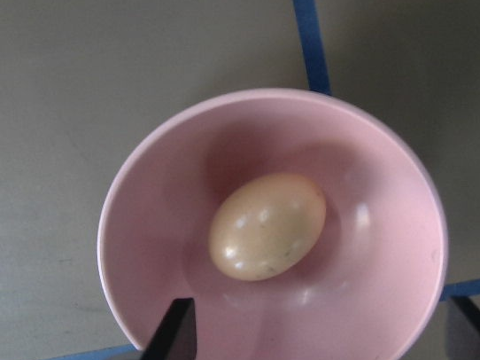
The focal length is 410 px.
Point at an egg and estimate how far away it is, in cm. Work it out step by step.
Location: (266, 225)
Opposite edges: (221, 272), (311, 181)
Apparent size = √((311 − 221)² + (272 − 181)²) = 128 px
Physical size ≈ 5.7 cm
Distance = focal length × physical size ÷ apparent size = 410 × 5.7 ÷ 128 = 18.3 cm
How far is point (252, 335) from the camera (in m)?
0.194
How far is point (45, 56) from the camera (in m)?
0.192
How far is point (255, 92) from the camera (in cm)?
14.1
